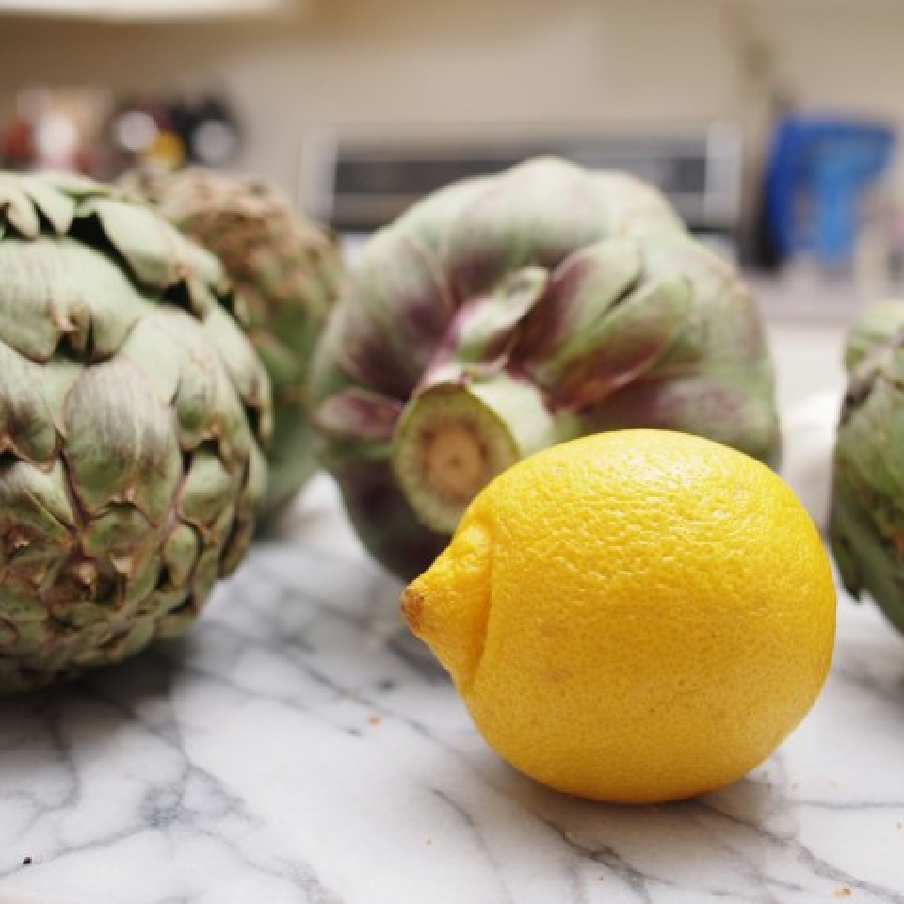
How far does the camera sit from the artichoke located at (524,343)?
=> Close to 16.6 inches.
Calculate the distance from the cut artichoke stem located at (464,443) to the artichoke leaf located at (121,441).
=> It's about 3.2 inches.
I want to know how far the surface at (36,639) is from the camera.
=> 14.8 inches from the camera.
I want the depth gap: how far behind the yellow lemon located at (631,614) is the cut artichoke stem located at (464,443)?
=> Around 3.1 inches, I think.
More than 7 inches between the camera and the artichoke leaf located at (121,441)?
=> Yes.
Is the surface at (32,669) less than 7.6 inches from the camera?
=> No.
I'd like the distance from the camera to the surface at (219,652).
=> 16.8 inches from the camera.
